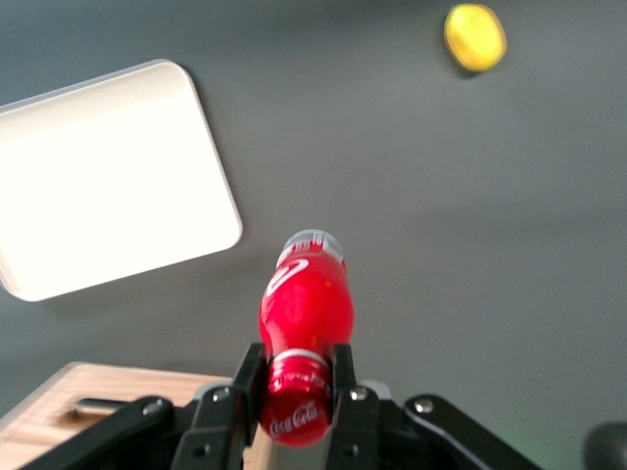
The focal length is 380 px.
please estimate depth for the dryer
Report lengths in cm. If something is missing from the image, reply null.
null
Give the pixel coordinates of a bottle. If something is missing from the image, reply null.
(305, 305)
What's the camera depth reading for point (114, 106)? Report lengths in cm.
50.7 cm.
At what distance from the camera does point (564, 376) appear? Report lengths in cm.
61.6 cm.
